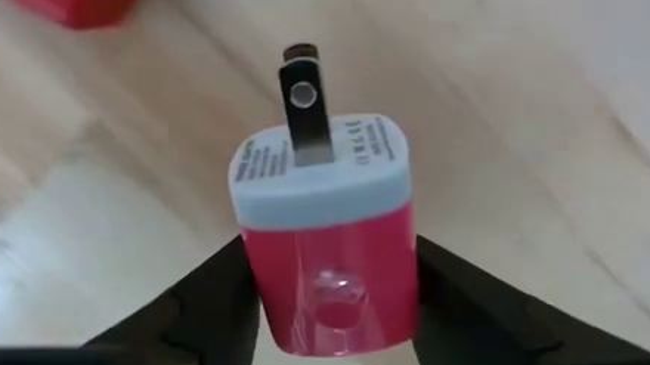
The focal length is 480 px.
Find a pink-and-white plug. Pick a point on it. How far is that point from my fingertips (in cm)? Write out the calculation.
Where the fingertips would meet: pixel (332, 253), depth ≈ 10.9 cm
Pink-and-white plug: pixel (318, 173), depth ≈ 7.7 cm
Forward = object depth − fingertip depth = 7.7 − 10.9 = -3.2 cm
Right of the fingertips ≈ -0.5 cm
Down from the fingertips ≈ -1.8 cm
Straight-line distance = √(forward² + right² + down²) = √((-3.2)² + (-0.5)² + (-1.8)²) = 3.7 cm
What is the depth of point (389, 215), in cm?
7.7
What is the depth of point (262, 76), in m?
0.109
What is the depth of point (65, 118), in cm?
11.6
